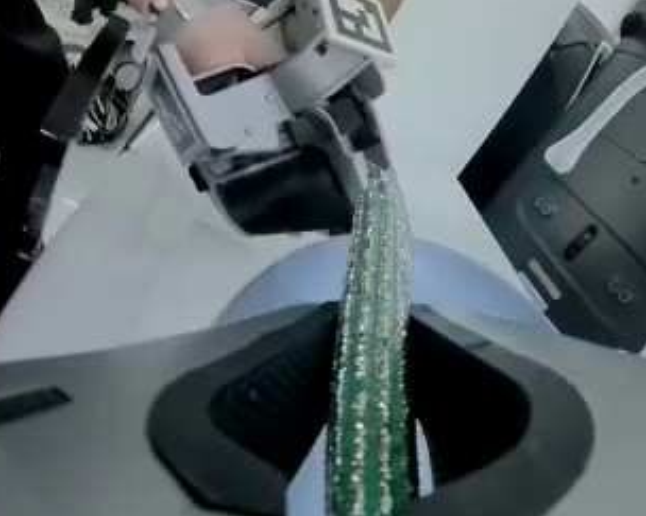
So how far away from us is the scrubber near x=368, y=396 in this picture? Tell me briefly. Approximately 0.090 metres.
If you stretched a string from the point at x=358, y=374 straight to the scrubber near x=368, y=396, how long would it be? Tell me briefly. That's roughly 0.007 metres.
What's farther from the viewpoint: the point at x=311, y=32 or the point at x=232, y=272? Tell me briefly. The point at x=232, y=272 lies farther out.
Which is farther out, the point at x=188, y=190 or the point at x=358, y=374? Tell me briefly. The point at x=188, y=190 is more distant.
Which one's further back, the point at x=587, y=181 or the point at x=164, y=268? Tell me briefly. The point at x=587, y=181 is the farther one.
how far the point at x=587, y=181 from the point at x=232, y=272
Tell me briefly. They're about 0.630 metres apart.
